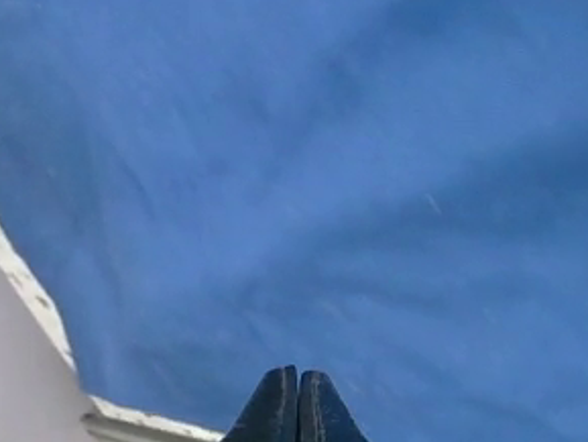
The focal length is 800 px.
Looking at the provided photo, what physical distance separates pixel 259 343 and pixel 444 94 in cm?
24.1

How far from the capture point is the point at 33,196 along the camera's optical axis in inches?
24.02

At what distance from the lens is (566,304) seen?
0.288 metres

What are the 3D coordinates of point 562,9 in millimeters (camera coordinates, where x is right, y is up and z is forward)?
(77, 60, 232)

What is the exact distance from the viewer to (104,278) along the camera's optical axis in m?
0.600

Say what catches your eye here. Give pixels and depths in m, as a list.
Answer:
- cloth (495, 84): 0.261 m

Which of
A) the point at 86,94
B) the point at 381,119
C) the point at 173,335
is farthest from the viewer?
the point at 173,335

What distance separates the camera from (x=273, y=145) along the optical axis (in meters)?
0.355

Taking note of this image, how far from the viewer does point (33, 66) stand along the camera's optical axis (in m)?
0.488

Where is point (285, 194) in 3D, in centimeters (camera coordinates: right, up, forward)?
(-0.4, 1.2, 36.9)

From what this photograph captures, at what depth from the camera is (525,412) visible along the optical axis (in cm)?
33.8

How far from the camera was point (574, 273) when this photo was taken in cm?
27.8

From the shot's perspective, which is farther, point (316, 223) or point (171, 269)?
point (171, 269)

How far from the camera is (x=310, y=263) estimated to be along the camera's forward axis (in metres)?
0.387

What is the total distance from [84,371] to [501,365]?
0.538 meters

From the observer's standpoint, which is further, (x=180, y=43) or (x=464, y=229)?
(x=180, y=43)

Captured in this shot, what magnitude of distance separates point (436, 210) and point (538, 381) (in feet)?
0.273

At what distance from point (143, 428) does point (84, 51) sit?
44.3 cm
